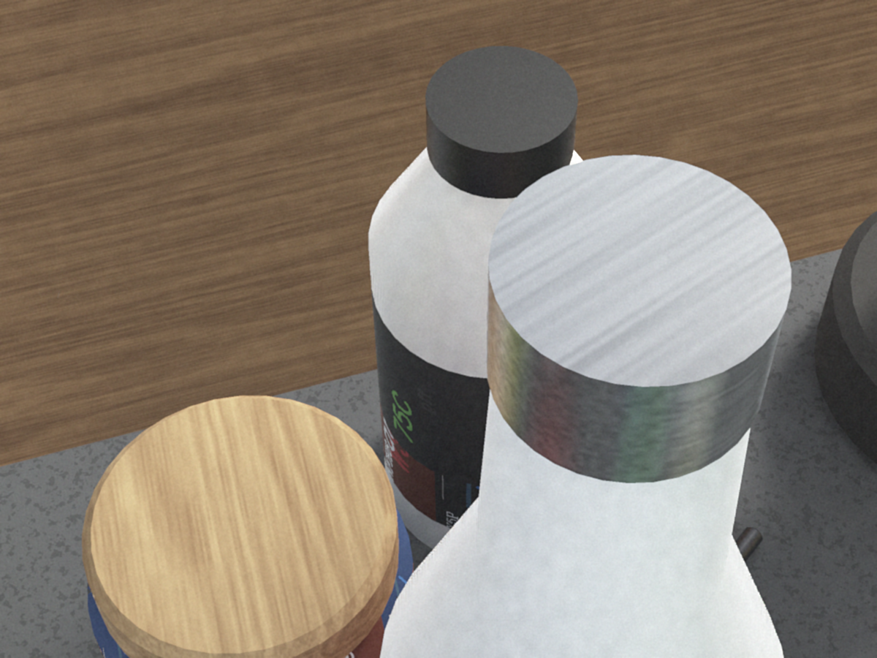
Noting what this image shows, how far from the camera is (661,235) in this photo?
15.5cm

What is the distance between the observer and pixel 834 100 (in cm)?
92.0

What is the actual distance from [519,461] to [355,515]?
116mm

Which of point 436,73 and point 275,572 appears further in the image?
point 436,73

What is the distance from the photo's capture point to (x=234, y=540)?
0.900 ft

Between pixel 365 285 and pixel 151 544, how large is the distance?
0.648m

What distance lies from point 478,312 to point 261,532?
0.229ft

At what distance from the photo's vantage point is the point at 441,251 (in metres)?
0.315

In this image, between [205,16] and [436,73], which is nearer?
[436,73]

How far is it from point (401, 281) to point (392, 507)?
61 millimetres

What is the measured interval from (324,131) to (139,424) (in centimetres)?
25.2

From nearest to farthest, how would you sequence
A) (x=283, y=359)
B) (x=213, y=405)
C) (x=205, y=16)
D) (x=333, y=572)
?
1. (x=333, y=572)
2. (x=213, y=405)
3. (x=205, y=16)
4. (x=283, y=359)

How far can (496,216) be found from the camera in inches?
12.12

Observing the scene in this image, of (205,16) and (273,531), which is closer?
(273,531)

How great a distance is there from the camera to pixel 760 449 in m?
0.414

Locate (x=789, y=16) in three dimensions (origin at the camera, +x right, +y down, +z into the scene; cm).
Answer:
(19.4, -17.3, 85.2)

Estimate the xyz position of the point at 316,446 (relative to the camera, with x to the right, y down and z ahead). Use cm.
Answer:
(-2.3, 2.2, 28.6)

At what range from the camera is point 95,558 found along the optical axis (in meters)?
0.272

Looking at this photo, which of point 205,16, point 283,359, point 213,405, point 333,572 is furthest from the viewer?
point 283,359

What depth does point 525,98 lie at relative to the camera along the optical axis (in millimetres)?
302

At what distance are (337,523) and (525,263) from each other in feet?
0.434

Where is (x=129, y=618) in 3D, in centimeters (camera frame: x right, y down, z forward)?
(-5.3, 5.0, 26.5)

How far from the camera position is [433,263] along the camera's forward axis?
0.316 m
